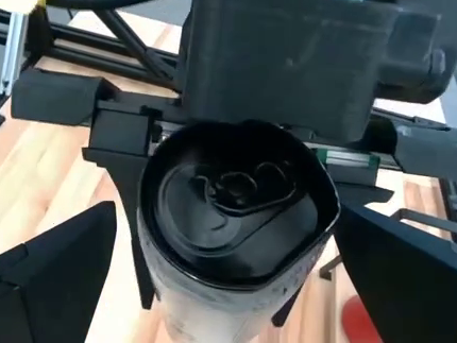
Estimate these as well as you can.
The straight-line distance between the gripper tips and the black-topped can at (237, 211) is 0.6 centimeters.
